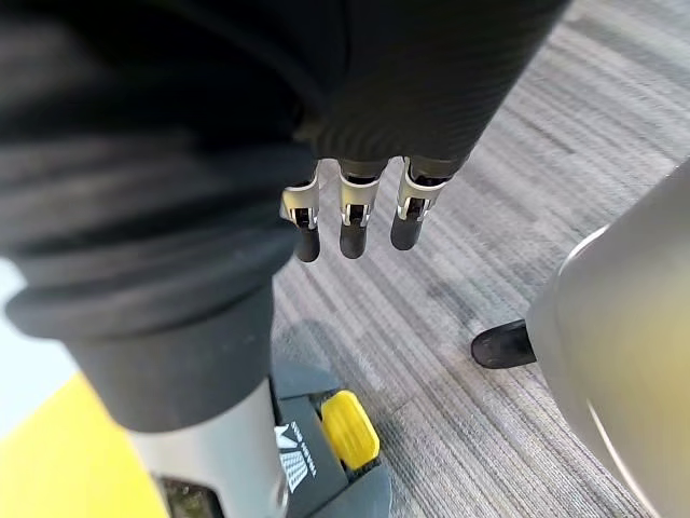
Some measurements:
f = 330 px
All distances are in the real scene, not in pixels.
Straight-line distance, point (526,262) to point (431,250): 157 millimetres.
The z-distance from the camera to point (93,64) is 37 millimetres.
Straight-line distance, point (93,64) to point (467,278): 600 millimetres.
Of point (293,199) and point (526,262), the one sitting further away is point (526,262).
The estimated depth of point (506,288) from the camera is 549 millimetres.
